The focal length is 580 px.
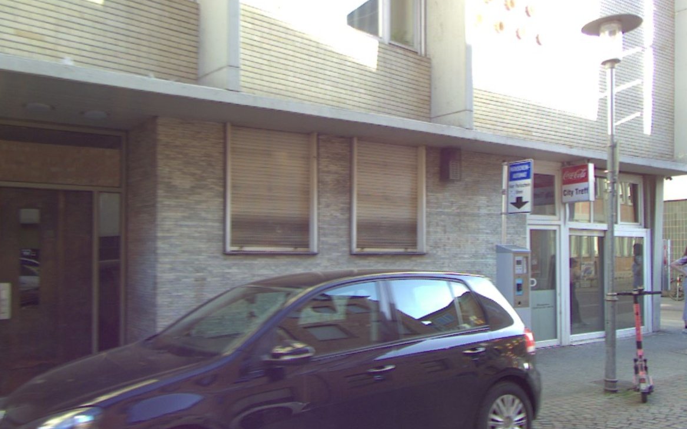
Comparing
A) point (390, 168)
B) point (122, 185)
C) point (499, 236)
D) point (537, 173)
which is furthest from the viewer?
point (537, 173)

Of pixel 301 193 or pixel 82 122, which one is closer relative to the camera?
pixel 82 122

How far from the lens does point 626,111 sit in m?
11.5

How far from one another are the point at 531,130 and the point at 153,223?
20.2ft

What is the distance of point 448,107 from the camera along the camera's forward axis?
27.6 ft

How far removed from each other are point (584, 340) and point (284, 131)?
21.1 feet

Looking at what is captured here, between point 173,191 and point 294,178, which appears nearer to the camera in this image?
point 173,191

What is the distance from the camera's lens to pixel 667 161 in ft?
37.8

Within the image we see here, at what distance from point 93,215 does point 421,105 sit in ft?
15.7

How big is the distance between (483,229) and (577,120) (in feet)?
9.48

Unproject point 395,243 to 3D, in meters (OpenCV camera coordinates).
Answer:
(0.74, 0.42, 8.46)

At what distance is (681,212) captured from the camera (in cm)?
2337

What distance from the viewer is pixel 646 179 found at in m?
12.3

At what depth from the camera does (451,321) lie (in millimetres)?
4336

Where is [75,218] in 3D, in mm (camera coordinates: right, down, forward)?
(-3206, 40, 6727)

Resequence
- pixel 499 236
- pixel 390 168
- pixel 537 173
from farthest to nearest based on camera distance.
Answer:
1. pixel 537 173
2. pixel 499 236
3. pixel 390 168

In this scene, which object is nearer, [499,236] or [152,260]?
[152,260]

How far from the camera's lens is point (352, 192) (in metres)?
8.07

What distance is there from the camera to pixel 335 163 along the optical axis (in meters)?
7.84

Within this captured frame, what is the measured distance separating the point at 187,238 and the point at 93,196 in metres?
1.30

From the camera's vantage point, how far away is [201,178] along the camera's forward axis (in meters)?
6.86

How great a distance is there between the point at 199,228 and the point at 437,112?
3871 millimetres

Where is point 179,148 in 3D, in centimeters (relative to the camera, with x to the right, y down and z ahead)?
(-193, -75, 672)
